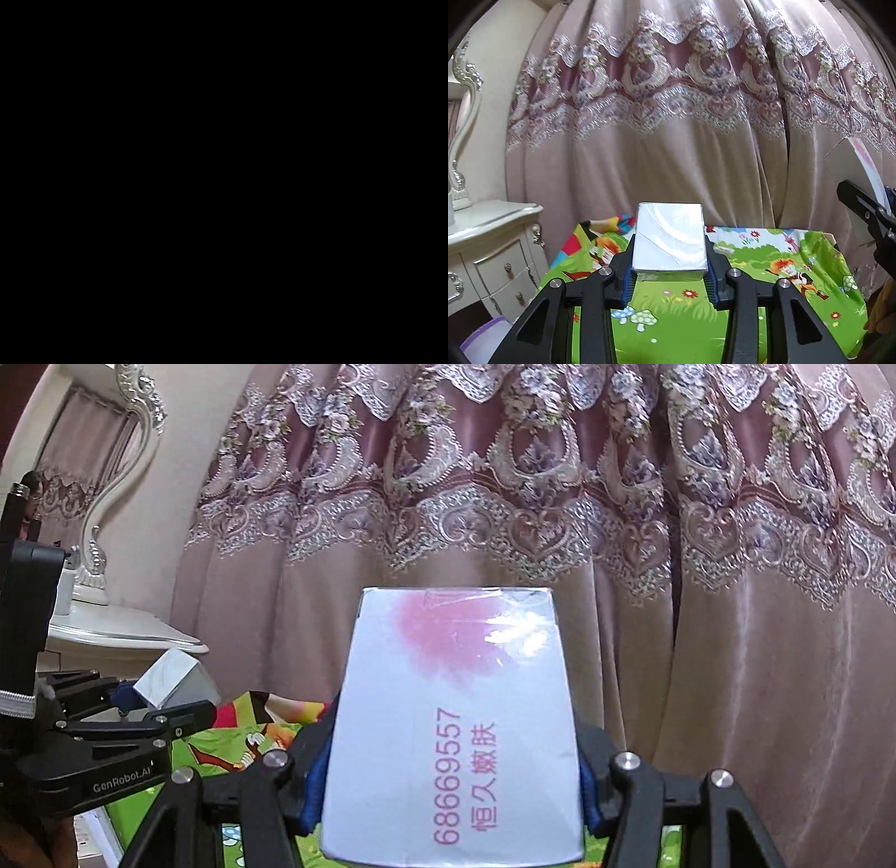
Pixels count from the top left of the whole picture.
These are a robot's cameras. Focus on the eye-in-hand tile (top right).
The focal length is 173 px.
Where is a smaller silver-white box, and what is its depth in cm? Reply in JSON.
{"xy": [671, 238], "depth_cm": 9.4}
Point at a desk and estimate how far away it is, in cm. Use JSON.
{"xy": [770, 260], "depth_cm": 50.3}
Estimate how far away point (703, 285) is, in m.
0.416
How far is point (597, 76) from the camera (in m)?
0.569
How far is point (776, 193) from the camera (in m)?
0.624
